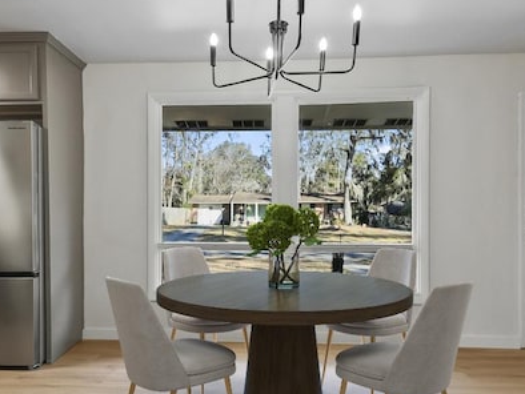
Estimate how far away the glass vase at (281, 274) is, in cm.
255.1
